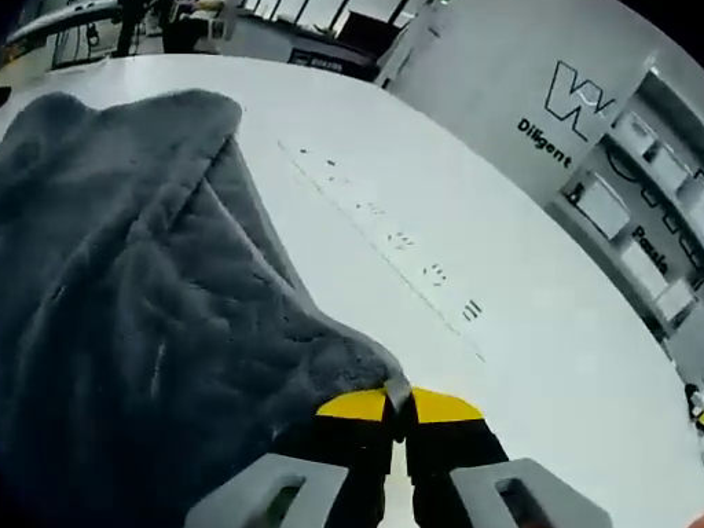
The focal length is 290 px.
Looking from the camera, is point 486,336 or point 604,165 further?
point 604,165

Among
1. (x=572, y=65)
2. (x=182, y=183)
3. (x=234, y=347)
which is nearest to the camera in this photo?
(x=234, y=347)

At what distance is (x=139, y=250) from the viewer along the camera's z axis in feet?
0.443

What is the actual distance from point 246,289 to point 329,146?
0.246 m

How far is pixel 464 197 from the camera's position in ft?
1.314

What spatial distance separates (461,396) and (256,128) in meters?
0.328

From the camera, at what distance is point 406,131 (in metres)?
0.544

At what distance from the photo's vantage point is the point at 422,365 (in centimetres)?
16.8

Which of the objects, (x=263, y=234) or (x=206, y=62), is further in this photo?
(x=206, y=62)

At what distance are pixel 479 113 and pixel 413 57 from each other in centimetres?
74.4

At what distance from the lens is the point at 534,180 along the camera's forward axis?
1917mm

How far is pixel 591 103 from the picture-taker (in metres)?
1.383

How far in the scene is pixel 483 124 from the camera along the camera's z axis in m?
2.030

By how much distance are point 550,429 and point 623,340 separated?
1.176ft

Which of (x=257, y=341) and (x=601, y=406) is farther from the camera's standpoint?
(x=601, y=406)

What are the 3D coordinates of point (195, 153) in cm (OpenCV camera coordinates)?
(-12.8, -8.6, 19.8)

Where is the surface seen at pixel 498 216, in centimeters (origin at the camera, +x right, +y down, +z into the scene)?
(22.8, -7.4, 41.3)

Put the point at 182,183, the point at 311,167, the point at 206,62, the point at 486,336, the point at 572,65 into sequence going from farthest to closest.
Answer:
1. the point at 572,65
2. the point at 206,62
3. the point at 311,167
4. the point at 486,336
5. the point at 182,183

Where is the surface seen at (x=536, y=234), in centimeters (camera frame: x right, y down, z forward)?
(33.1, -5.2, 44.9)

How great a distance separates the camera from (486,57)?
174.0 cm

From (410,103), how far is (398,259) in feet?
8.213

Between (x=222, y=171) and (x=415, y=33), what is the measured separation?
2408 millimetres

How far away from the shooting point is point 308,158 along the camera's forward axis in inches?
11.53
